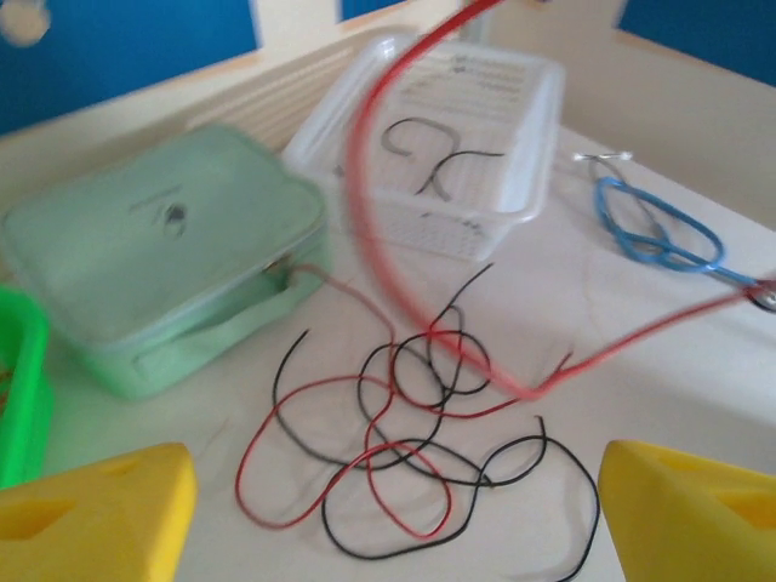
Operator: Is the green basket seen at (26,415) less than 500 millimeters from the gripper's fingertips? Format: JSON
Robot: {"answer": true}
